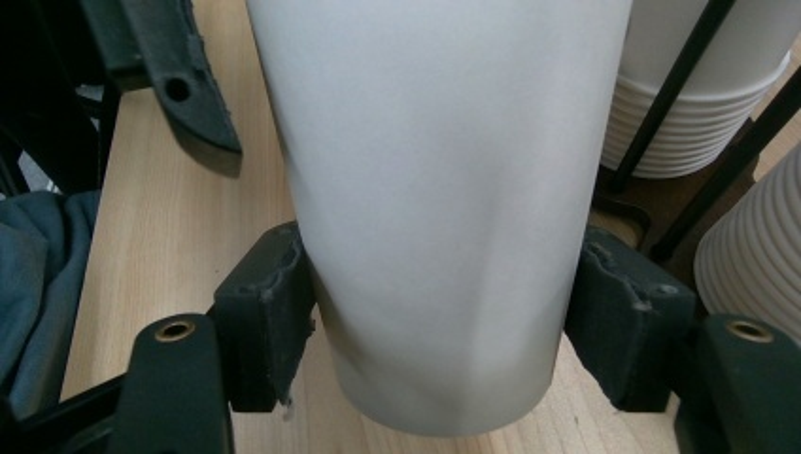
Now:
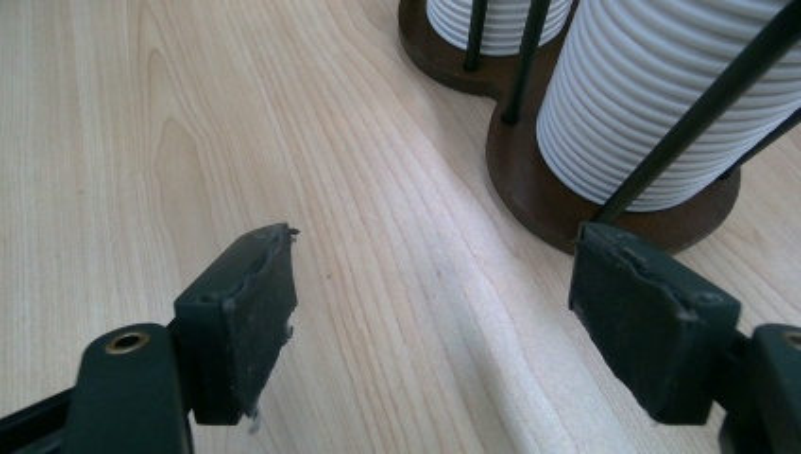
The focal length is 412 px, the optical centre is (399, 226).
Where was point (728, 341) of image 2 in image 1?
on the gripper
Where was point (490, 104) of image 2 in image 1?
[632, 227]
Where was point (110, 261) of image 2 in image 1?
hidden
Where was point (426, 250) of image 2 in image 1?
[561, 390]
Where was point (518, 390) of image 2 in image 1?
out of view
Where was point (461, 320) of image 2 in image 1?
out of view
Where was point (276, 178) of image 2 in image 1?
hidden
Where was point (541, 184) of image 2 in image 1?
hidden
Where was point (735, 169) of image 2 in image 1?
out of view
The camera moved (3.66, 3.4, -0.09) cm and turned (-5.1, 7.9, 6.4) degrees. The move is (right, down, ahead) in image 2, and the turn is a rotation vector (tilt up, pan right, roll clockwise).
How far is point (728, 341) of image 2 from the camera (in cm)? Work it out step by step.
Same point in image 1: it moves with the camera, so can't triangulate
Depth ≈ 6.4 cm
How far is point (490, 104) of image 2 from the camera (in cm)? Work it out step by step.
Same point in image 1: (632, 227)
Lens distortion: small
With the camera's turn undone = (632, 227) rotated by (5.1, -7.9, -6.4) degrees = (560, 170)
Disparity in x = 560 − 490 = 70 px
Pixels from centre = 560 − 399 = 161 px
Depth = (focal length × move right − pixels from centre × move ahead) / disparity = (412 × 3.66 − 161 × (-0.09)) / 70 = (1507.92 − (-14.49)) / 70 = 1522.41 / 70 = 21.7 cm
